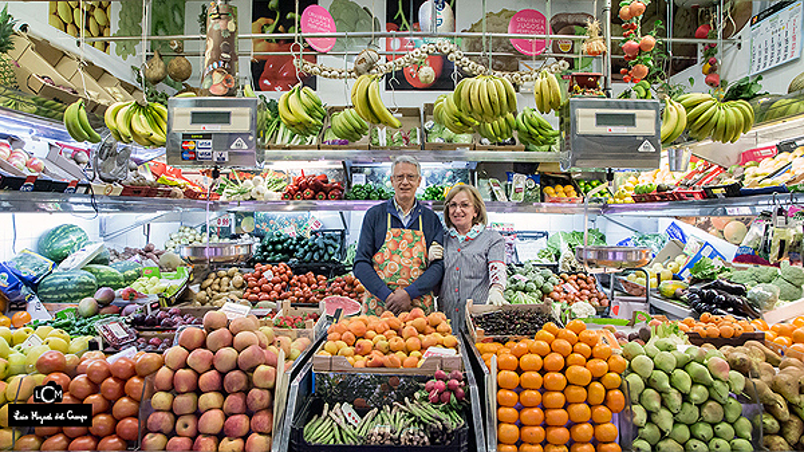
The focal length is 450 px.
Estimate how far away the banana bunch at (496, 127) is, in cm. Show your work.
Endpoints: (477, 130), (515, 118)
Actual size ≈ 31.9 cm
Size in the image = √((515 − 477)² + (130 − 118)²) = 40 px
Distance from the camera = focal length × actual size / size in the image = 450 × 31.9 / 40 = 358.9 cm
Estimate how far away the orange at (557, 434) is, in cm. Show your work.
Endpoints: (545, 435), (570, 435)
Actual size ≈ 9.2 cm
Size in the image = 570 − 545 = 25 px
Distance from the camera = focal length × actual size / size in the image = 450 × 9.2 / 25 = 165.6 cm
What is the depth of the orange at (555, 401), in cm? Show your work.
Endpoints: (542, 400), (565, 400)
Actual size ≈ 8.9 cm
Size in the image = 565 − 542 = 23 px
Distance from the camera = focal length × actual size / size in the image = 450 × 8.9 / 23 = 174.1 cm
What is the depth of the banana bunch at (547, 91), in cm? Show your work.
Endpoints: (542, 70), (549, 112)
Actual size ≈ 26.0 cm
Size in the image = √((549 − 542)² + (112 − 70)²) = 43 px
Distance from the camera = focal length × actual size / size in the image = 450 × 26.0 / 43 = 272.1 cm
